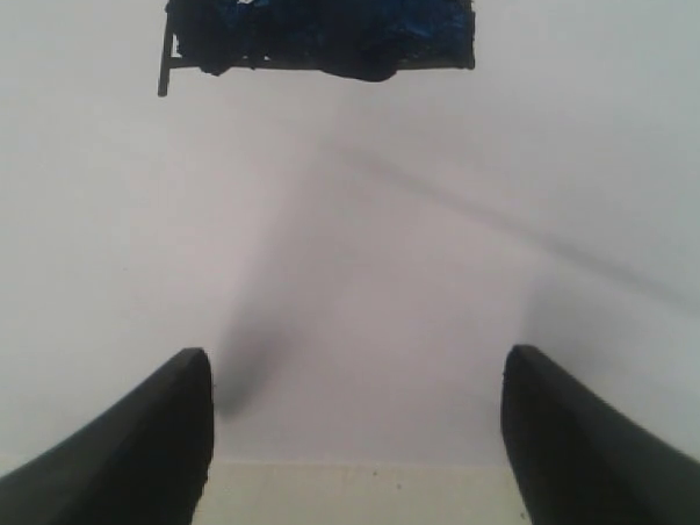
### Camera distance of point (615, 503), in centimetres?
Its depth is about 7.5 cm.

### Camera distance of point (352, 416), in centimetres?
Its depth is about 13.0 cm.

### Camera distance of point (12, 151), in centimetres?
Its depth is about 15.0 cm.

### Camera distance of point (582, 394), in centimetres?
Its depth is about 9.7 cm.

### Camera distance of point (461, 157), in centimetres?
Its depth is about 14.4 cm.

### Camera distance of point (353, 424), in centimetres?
Its depth is about 13.0 cm.

